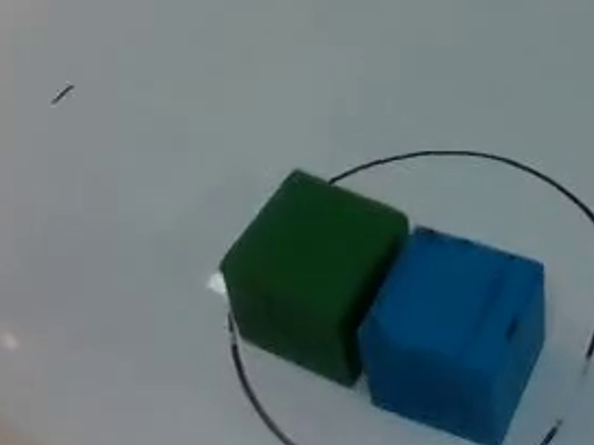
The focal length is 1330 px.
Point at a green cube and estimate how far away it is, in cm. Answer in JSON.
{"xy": [305, 268], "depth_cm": 46.7}
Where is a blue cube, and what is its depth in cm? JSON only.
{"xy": [452, 334], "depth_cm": 44.7}
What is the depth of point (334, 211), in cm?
48.3
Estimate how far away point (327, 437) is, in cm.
47.9
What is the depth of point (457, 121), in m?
0.581
